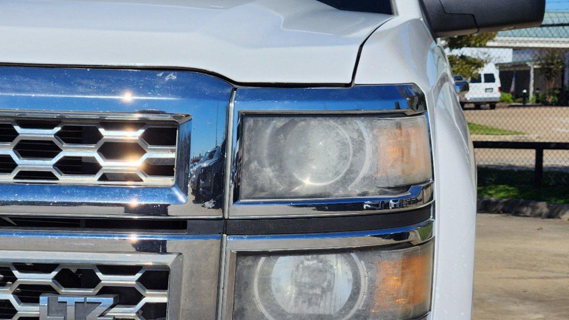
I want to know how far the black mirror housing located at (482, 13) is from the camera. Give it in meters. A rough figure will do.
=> 3.1
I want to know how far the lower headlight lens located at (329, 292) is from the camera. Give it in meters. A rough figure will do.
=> 2.0
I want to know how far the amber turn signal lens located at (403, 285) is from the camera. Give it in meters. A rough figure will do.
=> 2.1
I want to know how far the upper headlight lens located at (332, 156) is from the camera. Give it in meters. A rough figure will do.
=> 2.0
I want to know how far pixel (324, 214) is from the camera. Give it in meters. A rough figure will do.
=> 2.0
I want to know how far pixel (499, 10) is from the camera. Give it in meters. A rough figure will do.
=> 3.1
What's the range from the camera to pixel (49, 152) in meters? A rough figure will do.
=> 2.0
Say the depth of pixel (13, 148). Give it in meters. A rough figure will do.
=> 2.0
